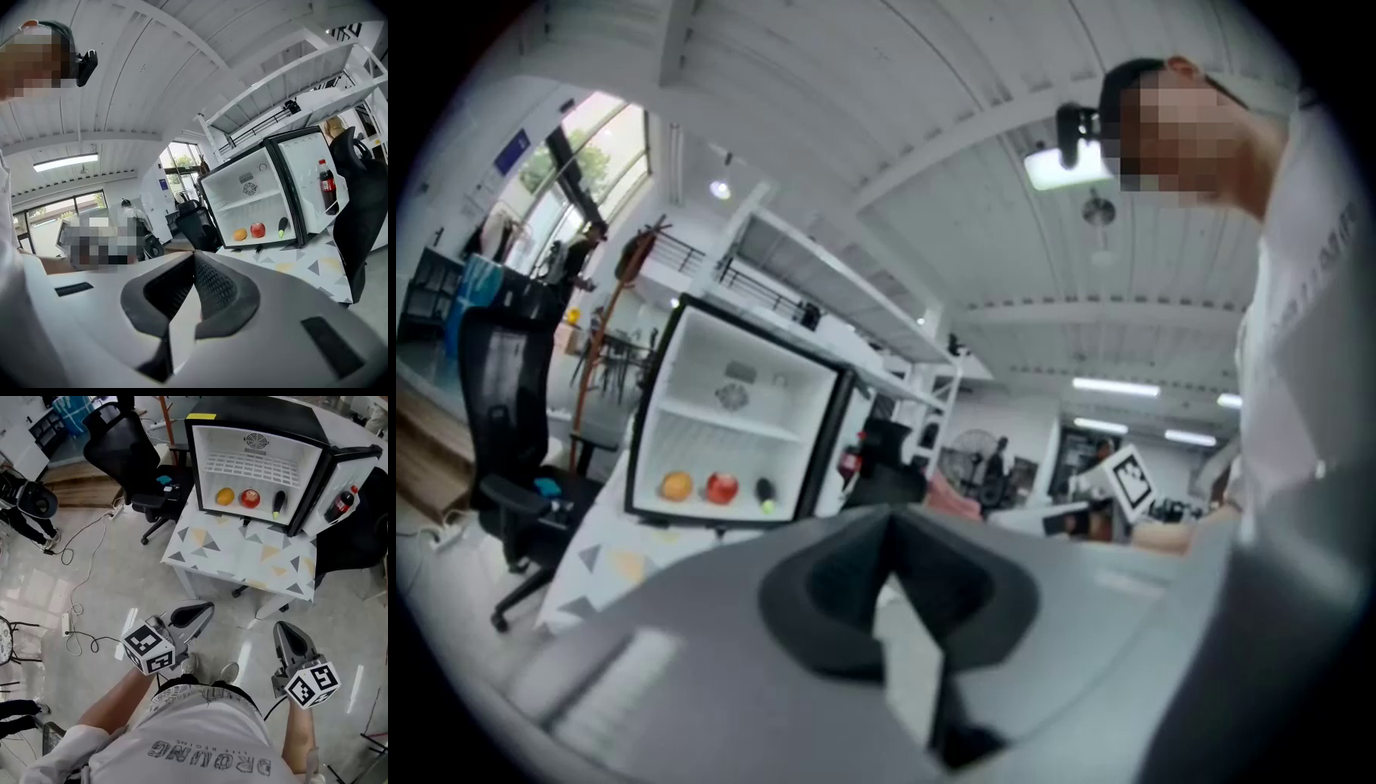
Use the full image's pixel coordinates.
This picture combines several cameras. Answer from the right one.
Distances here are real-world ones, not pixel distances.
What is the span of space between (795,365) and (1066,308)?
273.9 cm

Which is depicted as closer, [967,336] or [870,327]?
[870,327]

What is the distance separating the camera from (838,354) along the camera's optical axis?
4.149 feet

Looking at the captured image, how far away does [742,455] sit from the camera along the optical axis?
0.627 m

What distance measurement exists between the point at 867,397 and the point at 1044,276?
2211 mm

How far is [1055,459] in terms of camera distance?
203.55 inches

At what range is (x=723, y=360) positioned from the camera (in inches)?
22.23

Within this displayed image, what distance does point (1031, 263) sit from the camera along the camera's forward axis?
5.953 ft

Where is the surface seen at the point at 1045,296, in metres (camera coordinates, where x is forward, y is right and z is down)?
(2.130, 1.712, -1.049)

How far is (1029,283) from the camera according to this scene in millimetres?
2071

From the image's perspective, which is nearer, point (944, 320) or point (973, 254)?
point (973, 254)

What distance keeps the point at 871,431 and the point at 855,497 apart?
26.7 centimetres

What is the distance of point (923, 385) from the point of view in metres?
2.464

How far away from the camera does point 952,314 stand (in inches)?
109.29

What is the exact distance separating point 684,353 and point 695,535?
446mm

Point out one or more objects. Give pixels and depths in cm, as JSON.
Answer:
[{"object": "fridge", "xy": [735, 421], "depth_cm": 47.4}]

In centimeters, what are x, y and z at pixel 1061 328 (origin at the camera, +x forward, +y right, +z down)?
(248.6, 219.1, -81.4)
